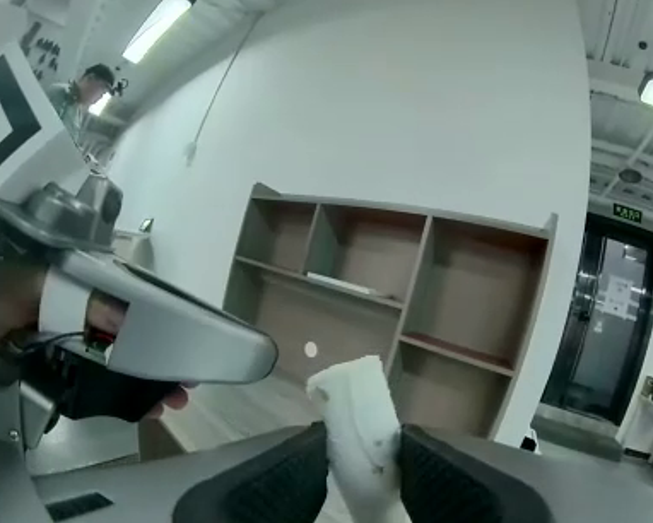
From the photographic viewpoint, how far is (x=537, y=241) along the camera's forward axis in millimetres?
426

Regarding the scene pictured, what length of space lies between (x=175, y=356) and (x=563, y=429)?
144.47 inches

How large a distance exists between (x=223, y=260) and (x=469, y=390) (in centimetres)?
106.3

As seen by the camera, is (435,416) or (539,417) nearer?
(435,416)

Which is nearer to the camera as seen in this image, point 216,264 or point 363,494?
point 363,494

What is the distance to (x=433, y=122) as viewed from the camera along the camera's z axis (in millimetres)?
704

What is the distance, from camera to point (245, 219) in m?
0.878

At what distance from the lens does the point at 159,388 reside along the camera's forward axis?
0.116 metres

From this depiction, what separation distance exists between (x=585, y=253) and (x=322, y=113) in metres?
3.420

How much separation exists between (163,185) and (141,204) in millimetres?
417

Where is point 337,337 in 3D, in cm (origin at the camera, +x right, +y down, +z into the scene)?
(3.1, 22.6, 74.5)

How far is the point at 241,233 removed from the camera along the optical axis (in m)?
0.877

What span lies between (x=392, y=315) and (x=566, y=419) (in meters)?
3.329

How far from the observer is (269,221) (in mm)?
940

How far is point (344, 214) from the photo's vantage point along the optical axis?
0.756 metres

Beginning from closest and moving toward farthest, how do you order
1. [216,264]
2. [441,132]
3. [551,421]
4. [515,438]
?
[515,438]
[441,132]
[216,264]
[551,421]

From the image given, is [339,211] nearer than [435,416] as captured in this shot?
No

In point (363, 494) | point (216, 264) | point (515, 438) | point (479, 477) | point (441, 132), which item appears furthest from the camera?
point (216, 264)

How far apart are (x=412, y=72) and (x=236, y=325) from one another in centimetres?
101.0

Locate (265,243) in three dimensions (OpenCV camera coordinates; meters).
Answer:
(-0.220, -0.067, 0.945)

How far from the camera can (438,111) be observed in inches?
27.58

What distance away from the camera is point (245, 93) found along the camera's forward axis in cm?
134.4

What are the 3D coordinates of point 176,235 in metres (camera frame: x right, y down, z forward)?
(-0.872, -0.169, 1.446)
